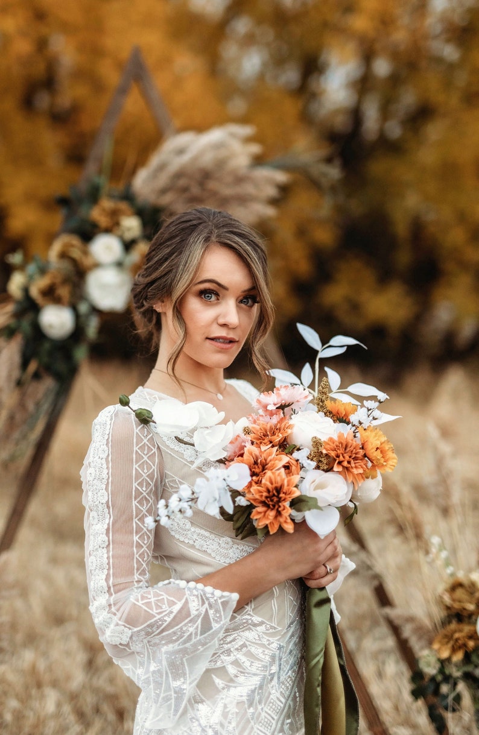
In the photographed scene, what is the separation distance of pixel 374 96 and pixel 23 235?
479 centimetres

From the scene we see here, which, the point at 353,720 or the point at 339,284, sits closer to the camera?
the point at 353,720

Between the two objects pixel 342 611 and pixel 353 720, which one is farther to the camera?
pixel 342 611

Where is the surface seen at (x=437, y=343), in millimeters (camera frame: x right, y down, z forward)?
(3081, -367, 9953)

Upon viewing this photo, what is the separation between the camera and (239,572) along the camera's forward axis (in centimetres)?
130

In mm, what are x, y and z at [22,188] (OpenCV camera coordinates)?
(-2063, -1700, 6055)

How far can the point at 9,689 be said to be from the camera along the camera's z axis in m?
2.61

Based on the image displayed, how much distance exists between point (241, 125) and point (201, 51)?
5.00 ft

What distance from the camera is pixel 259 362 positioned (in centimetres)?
171

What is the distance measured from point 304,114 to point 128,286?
6.07 m

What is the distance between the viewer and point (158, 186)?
3053mm

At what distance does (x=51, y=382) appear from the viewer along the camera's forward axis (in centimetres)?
307

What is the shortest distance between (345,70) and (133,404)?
783 cm

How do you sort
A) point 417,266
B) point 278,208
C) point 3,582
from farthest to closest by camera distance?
point 417,266 > point 278,208 > point 3,582

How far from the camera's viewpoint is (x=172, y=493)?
1.38 meters

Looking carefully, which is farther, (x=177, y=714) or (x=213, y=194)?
(x=213, y=194)

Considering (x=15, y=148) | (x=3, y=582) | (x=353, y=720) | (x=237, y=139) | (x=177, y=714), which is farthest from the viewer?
(x=15, y=148)

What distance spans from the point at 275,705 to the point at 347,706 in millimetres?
287

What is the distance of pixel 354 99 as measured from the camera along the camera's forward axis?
27.2ft

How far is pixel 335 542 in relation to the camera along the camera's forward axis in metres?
1.42

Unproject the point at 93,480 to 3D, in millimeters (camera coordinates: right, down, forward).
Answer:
(-298, 231, 1299)

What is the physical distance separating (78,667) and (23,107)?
18.9ft

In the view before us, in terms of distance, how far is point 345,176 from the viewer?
27.8 ft
